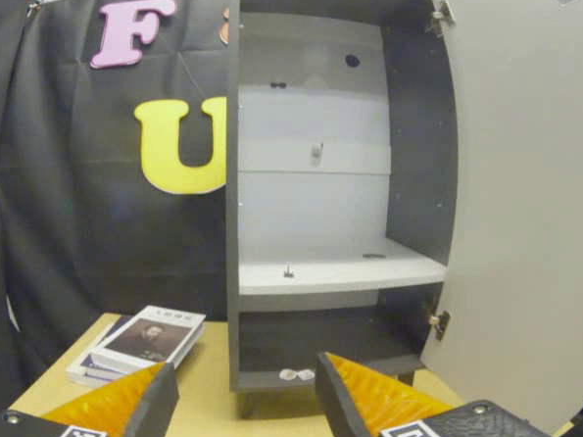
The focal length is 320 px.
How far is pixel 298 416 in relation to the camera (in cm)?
51.8

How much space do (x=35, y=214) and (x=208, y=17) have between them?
37.88 inches

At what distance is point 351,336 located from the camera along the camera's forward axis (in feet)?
2.070

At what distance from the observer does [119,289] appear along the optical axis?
86.6cm

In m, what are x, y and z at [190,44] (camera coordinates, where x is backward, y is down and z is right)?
(-0.842, -0.653, -0.310)

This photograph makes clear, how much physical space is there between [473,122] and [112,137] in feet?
3.070

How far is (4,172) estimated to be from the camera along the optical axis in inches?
27.43

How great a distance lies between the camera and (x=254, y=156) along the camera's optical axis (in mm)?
681

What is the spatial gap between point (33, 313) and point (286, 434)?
0.964m

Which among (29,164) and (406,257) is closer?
(406,257)

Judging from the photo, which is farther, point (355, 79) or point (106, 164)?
point (106, 164)

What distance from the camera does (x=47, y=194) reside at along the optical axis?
766mm

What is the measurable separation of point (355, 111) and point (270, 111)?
208mm

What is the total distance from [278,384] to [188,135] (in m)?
0.782

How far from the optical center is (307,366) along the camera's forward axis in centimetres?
51.6

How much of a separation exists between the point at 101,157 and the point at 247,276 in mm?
688

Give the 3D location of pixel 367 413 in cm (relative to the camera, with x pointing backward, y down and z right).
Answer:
(-9.1, 8.0, 3.1)

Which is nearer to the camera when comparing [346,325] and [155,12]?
[346,325]

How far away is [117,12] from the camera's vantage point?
74.7 cm

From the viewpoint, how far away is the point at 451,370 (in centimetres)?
44.3

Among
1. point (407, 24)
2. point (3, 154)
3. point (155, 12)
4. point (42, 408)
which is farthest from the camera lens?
point (155, 12)

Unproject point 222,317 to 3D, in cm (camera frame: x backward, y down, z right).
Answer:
(-94.4, 36.6, -21.2)

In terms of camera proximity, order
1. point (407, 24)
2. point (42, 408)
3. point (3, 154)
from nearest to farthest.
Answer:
point (42, 408) → point (407, 24) → point (3, 154)
